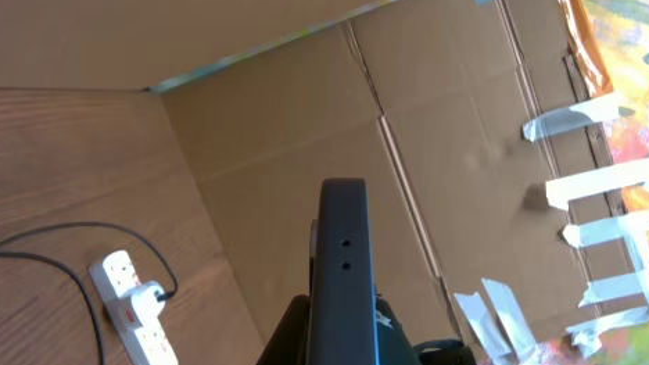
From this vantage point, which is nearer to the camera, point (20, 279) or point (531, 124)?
point (20, 279)

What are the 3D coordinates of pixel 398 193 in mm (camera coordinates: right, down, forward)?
(160, 23, 968)

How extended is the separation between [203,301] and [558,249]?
747 millimetres

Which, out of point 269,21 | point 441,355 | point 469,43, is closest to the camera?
point 441,355

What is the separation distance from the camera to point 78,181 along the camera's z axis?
2.214 ft

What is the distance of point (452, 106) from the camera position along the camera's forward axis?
0.926 m

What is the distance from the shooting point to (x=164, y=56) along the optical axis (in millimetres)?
719

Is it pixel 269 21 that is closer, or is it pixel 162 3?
pixel 162 3

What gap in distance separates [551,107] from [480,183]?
216mm

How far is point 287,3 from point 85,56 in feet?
0.949

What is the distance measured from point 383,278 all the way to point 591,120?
0.555 m

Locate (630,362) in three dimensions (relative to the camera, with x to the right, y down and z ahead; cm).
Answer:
(69.0, 40.7, 99.4)

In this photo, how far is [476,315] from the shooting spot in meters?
1.000

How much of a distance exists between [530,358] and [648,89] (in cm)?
63.9

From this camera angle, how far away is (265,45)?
90.2cm

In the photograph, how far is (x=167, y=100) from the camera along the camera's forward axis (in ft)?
3.290

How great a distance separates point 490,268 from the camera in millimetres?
978

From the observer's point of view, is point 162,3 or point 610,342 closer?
point 162,3

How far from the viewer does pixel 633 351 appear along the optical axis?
0.988 meters

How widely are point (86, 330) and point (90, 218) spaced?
0.160 metres

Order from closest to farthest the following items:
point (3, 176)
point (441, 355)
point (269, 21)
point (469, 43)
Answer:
point (441, 355) → point (3, 176) → point (269, 21) → point (469, 43)

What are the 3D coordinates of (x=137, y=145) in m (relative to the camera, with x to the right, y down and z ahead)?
(-0.348, -0.071, 0.857)

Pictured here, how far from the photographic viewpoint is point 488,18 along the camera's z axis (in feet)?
2.925
